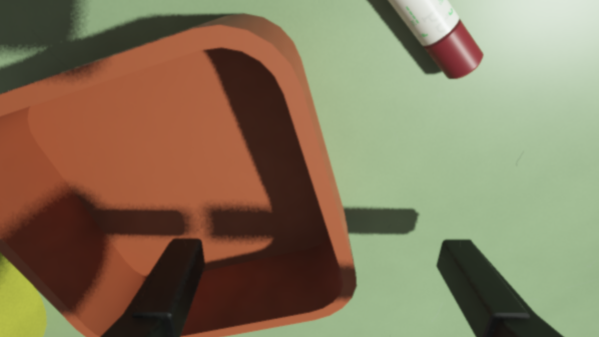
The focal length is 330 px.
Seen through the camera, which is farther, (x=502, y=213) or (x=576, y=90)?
(x=502, y=213)

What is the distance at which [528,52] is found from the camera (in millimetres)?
98

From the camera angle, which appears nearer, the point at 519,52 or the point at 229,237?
the point at 519,52

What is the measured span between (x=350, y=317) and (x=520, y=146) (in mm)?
104

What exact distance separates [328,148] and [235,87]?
3.7cm

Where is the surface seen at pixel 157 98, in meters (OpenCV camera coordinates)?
(-0.044, -0.022, 0.102)

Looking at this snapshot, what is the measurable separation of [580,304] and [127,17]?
0.22m

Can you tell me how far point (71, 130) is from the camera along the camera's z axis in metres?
0.11

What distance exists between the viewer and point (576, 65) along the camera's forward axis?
0.328 ft

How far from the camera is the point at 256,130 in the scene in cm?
10.7

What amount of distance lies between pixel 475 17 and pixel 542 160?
0.06 meters

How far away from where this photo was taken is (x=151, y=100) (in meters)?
0.10

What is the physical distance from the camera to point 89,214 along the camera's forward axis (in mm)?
123

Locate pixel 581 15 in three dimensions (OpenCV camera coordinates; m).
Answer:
(0.079, -0.043, 0.093)

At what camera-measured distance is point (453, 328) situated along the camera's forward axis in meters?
0.16

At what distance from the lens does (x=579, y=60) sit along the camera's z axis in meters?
0.10
